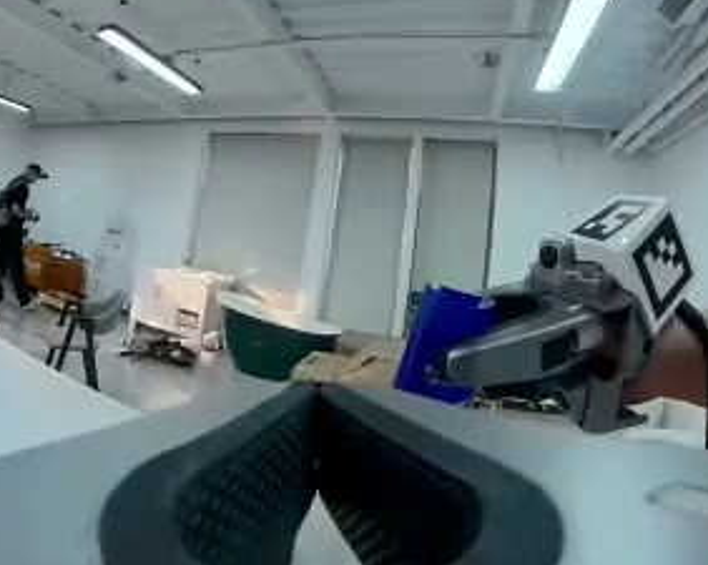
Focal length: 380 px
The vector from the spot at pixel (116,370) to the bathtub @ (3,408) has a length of 7 feet.
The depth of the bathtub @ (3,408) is 3 feet.
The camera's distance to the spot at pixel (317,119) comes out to 13 feet.
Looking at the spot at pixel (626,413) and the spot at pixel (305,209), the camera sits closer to the spot at pixel (626,413).
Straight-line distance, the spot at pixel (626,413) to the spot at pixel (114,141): 19 feet.
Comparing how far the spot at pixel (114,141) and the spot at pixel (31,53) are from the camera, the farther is the spot at pixel (114,141).
